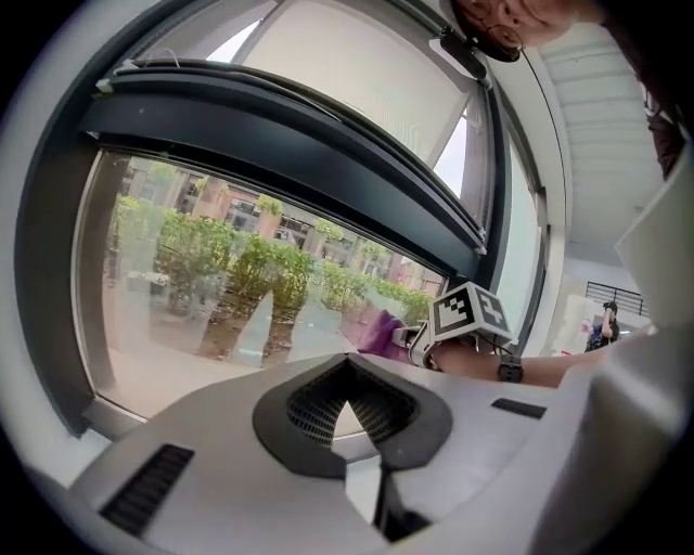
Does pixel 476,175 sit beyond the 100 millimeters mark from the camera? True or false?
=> True.
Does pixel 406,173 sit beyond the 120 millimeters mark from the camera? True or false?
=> True.
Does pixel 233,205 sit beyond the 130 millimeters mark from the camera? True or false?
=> True.
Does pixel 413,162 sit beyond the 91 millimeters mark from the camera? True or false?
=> True.
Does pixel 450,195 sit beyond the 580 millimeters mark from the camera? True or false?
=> False.
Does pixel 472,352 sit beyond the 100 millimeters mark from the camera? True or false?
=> True.
